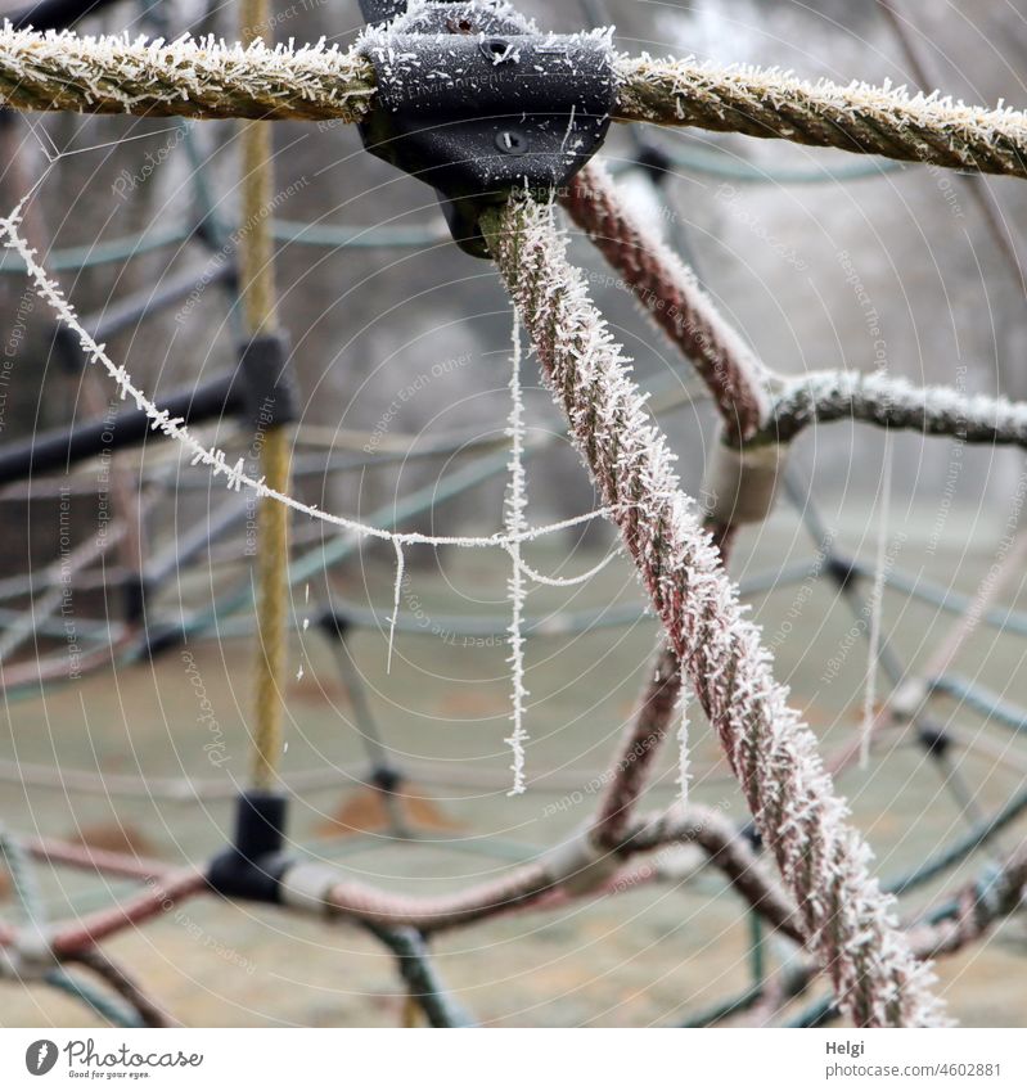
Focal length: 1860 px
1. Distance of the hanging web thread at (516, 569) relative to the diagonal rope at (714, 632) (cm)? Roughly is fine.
9 centimeters
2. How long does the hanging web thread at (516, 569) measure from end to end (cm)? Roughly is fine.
17 centimeters
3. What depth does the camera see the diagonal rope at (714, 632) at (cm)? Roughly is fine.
55 centimeters
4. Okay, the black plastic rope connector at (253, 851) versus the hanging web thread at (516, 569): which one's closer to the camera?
The hanging web thread
